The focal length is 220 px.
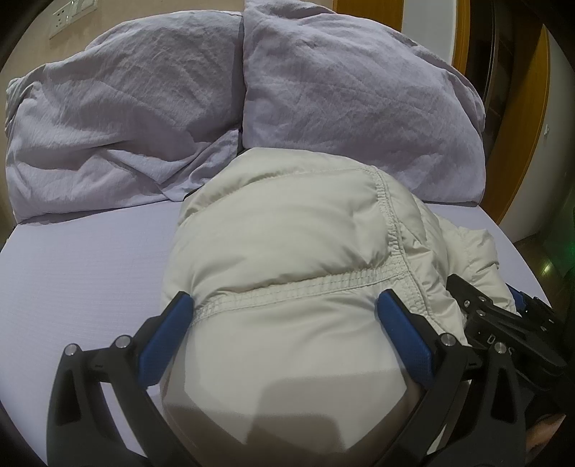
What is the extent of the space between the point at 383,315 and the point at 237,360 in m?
0.073

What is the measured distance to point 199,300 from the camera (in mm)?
108

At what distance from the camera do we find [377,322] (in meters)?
0.099

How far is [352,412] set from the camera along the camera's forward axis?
2.68 inches

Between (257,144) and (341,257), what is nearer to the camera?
(341,257)

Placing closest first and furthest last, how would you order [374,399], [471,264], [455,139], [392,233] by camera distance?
1. [374,399]
2. [392,233]
3. [471,264]
4. [455,139]

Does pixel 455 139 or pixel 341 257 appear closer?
pixel 341 257

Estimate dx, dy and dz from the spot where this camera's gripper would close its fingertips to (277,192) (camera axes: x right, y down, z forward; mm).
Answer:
(-5, -61, 3)

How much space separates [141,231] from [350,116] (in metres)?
0.323

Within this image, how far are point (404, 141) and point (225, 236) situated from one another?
1.019 ft

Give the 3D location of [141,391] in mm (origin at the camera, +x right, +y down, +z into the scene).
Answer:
(-43, 46, 42)

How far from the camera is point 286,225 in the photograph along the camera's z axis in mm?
118

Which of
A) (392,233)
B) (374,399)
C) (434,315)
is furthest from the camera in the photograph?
(392,233)

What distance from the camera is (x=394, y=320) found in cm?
8.7

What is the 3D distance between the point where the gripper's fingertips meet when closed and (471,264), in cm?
16.5

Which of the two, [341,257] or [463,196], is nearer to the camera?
[341,257]

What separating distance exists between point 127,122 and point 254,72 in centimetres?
20.5

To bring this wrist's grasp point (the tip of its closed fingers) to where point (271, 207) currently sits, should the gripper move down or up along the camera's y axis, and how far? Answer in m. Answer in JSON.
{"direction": "up", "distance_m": 0.051}

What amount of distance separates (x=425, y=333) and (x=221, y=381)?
0.089m

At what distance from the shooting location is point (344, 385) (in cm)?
7.7

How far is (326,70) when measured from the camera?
9.24 inches

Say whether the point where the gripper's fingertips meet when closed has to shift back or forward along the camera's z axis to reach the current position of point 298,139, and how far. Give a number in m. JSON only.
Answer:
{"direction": "forward", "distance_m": 0.164}

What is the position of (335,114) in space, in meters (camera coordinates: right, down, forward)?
(0.067, -0.167, 0.268)

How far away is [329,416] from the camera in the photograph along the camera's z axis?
0.068 m

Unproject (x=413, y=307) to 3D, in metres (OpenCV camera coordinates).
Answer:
(0.068, 0.039, 0.100)

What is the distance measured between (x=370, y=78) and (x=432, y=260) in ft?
0.879

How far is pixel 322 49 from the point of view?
0.225 meters
